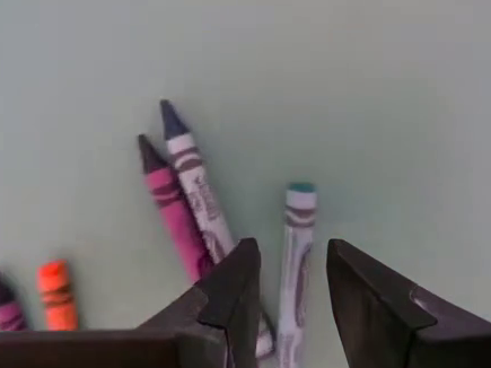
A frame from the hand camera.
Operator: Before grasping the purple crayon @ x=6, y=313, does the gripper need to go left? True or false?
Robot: true
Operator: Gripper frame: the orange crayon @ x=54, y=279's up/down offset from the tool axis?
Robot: Seen from the wrist camera, the orange crayon @ x=54, y=279 sits off the gripper axis vertically, at 1.1 cm down.
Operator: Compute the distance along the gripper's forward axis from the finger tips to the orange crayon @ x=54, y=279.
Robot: In the pointing direction, the distance still to close between the jaws and the orange crayon @ x=54, y=279 is 0.5 cm.
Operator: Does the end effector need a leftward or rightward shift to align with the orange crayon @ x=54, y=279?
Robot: From the hand's current position, the orange crayon @ x=54, y=279 is to the left.
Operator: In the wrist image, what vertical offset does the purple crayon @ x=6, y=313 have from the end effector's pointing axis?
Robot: Viewed through the wrist-mounted camera, the purple crayon @ x=6, y=313 is displaced vertically from the gripper's boresight by 2.3 cm down.
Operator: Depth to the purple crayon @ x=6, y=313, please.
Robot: The range from the camera to the purple crayon @ x=6, y=313 is 12.1 cm.
